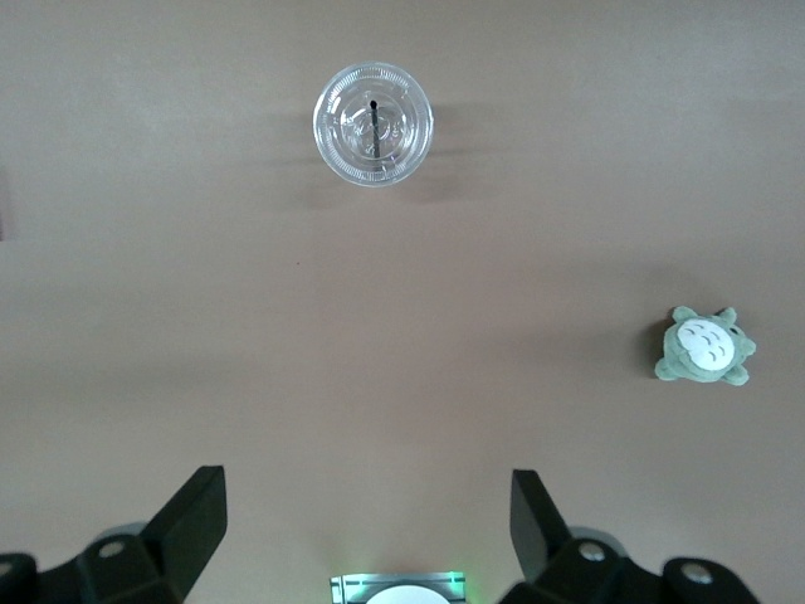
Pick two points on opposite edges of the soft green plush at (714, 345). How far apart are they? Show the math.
Physical size ≈ 10.6 cm
Endpoints: (664, 342), (755, 348)
Apparent size = √((755 − 664)² + (348 − 342)²) = 91 px
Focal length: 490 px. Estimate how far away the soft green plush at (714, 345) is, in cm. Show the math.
Depth = focal length × physical size / apparent size = 490 × 10.6 / 91 = 57.1 cm
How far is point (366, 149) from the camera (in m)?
0.413
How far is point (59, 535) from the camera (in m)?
0.678
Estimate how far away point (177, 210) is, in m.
0.559
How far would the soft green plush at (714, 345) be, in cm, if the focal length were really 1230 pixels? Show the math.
Depth = focal length × physical size / apparent size = 1230 × 10.6 / 91 = 143.3 cm
